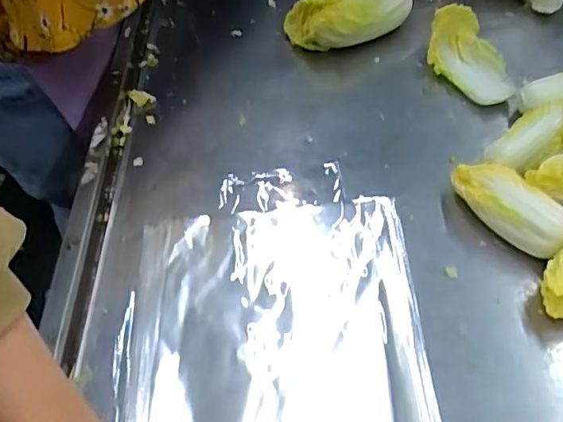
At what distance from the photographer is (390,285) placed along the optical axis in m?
0.480

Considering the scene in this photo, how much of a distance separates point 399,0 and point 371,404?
0.480 m

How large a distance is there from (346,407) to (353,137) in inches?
11.61

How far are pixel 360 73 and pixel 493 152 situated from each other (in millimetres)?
237

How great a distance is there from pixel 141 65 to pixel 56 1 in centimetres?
18.4

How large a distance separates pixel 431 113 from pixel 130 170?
33.2 cm

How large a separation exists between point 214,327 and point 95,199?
18.6cm

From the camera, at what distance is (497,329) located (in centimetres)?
45.0

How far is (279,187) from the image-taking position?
0.562 meters

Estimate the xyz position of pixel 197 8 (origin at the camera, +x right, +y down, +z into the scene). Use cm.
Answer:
(-11.9, -28.9, 80.2)

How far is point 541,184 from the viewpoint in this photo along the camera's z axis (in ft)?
1.555

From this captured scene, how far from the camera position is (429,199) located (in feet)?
1.733

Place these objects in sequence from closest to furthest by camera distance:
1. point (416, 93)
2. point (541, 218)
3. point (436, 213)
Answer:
1. point (541, 218)
2. point (436, 213)
3. point (416, 93)

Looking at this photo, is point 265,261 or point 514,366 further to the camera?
point 265,261

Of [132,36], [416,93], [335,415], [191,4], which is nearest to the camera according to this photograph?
[335,415]

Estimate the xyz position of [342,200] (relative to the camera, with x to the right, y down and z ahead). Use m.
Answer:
(0.059, -0.010, 0.545)

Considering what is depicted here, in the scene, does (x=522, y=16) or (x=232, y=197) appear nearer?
(x=232, y=197)

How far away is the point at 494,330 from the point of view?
45.0 cm

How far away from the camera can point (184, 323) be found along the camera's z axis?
486 millimetres

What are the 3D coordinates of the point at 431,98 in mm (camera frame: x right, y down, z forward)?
(171, -128, 636)

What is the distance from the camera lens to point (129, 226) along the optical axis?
0.551m

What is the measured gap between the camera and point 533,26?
710 millimetres
